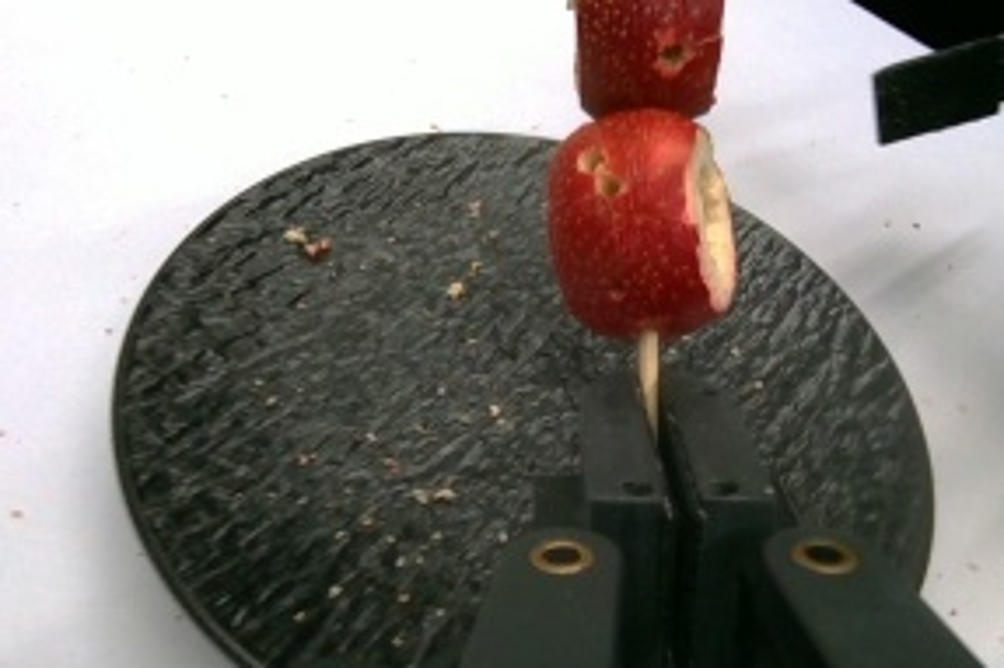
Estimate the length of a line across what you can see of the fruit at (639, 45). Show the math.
Physical size ≈ 1.8 cm
Edge pixels: (578, 45), (722, 45)
Size in pixels = 722 - 578 = 144 px
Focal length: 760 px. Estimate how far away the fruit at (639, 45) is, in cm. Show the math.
Distance from the camera = focal length × physical size / size in pixels = 760 × 1.8 / 144 = 9.5 cm
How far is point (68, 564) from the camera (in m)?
0.163
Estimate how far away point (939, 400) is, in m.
0.258
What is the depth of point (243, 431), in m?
0.175
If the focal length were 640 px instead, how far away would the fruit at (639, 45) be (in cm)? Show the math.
Distance from the camera = focal length × physical size / size in pixels = 640 × 1.8 / 144 = 8.0 cm
